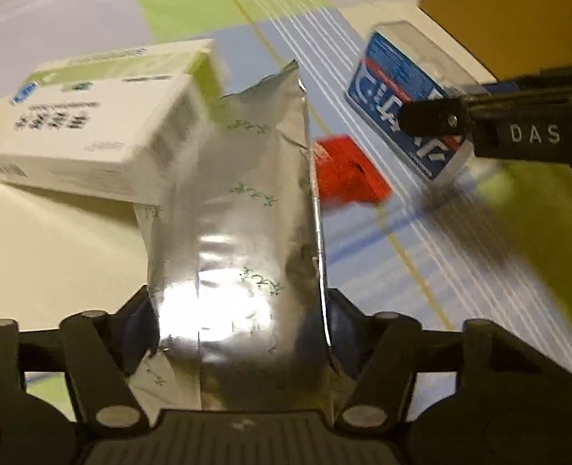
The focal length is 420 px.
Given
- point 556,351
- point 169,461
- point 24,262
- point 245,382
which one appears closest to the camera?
point 169,461

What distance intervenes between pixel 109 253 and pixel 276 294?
10.0 cm

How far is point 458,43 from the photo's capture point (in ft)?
1.006

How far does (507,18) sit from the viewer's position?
0.253m

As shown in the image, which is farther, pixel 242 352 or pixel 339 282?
pixel 339 282

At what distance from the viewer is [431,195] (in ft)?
0.748

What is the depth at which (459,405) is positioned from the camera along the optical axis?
2.52 inches

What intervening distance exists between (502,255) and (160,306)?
19.0cm

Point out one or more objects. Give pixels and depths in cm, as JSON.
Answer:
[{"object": "small red box", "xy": [349, 174], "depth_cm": 20.1}, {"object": "silver foil pouch", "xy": [245, 219], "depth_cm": 12.3}]

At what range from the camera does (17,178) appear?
6.61 inches

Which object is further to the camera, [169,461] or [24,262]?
[24,262]

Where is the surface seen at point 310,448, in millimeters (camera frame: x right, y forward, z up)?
(4, 58, -32)

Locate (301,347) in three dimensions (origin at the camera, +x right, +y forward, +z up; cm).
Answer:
(0.5, 11.5, -3.2)

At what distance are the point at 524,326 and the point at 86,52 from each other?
31.1 cm

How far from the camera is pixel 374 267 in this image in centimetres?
20.2

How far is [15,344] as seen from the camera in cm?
7.4

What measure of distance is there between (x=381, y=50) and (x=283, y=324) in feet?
0.518

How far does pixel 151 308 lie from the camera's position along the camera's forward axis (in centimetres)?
11.4
